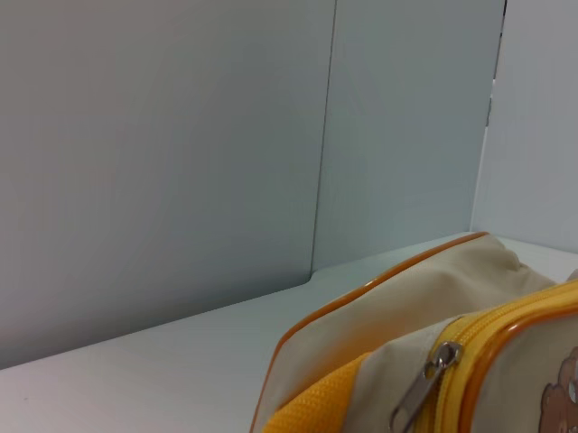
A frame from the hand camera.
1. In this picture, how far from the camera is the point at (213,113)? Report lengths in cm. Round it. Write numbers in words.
forty-nine centimetres
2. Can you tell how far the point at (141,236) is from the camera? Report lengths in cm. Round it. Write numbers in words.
forty-six centimetres
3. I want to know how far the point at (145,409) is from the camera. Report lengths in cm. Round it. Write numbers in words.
thirty-five centimetres
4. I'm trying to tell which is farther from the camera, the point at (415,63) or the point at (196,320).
the point at (415,63)
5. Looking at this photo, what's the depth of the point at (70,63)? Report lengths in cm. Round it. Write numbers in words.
thirty-nine centimetres
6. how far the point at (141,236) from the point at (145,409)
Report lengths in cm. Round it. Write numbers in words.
fifteen centimetres
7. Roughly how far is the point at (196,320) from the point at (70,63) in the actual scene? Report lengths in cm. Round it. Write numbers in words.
twenty-four centimetres
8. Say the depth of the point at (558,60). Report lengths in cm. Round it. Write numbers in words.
eighty-three centimetres
